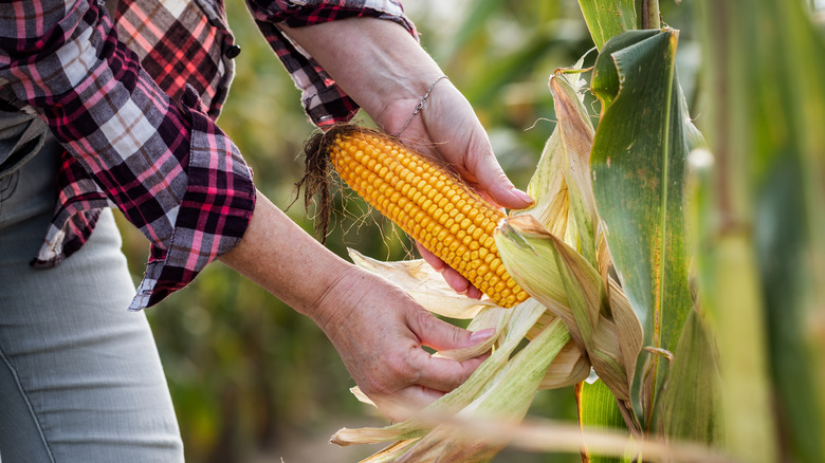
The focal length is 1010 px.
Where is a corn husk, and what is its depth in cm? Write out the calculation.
Position in the image: (457, 394)
Endpoints: (334, 443), (544, 310)
Span in pixels = √((544 − 334)² + (443 − 310)²) = 249 px
True span ≈ 17.1 cm
Depth = focal length × true span ÷ span in pixels = 1010 × 17.1 ÷ 249 = 69.4 cm
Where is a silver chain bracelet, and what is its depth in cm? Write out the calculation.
Position in the image: (421, 104)
Endpoints: (397, 136), (444, 74)
Span in pixels = √((444 − 397)² + (136 − 74)²) = 78 px
True span ≈ 6.6 cm
Depth = focal length × true span ÷ span in pixels = 1010 × 6.6 ÷ 78 = 85.5 cm
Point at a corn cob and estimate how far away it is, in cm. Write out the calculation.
Position in the image: (427, 206)
Endpoints: (336, 132), (527, 295)
Span in pixels = √((527 − 336)² + (295 − 132)²) = 251 px
True span ≈ 19.0 cm
Depth = focal length × true span ÷ span in pixels = 1010 × 19.0 ÷ 251 = 76.5 cm
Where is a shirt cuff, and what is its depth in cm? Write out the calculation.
Position in the image: (201, 210)
Endpoints: (150, 306), (226, 136)
Span in pixels = √((226 − 150)² + (306 − 136)²) = 186 px
True span ≈ 12.9 cm
Depth = focal length × true span ÷ span in pixels = 1010 × 12.9 ÷ 186 = 70.0 cm
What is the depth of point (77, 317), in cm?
79.4
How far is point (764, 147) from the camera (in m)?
0.42
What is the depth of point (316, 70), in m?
0.91
